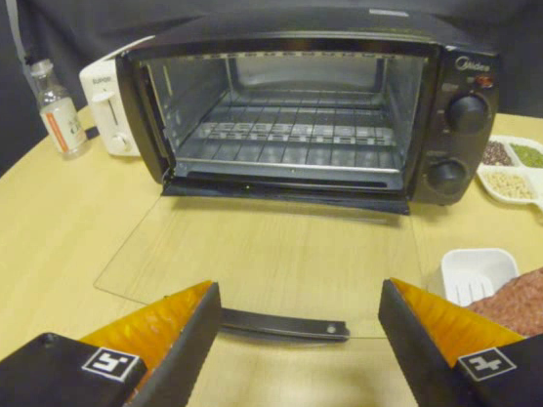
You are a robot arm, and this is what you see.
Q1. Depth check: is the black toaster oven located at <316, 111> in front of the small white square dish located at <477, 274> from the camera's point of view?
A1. Nope.

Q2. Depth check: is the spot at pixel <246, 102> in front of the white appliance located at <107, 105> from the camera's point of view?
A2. Nope.

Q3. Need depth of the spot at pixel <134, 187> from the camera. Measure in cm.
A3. Around 39.1 cm.

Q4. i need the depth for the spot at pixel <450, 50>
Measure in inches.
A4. Around 6.9 in.

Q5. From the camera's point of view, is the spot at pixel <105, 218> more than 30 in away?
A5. Nope.

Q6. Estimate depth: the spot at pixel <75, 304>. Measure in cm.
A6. Around 25.5 cm.

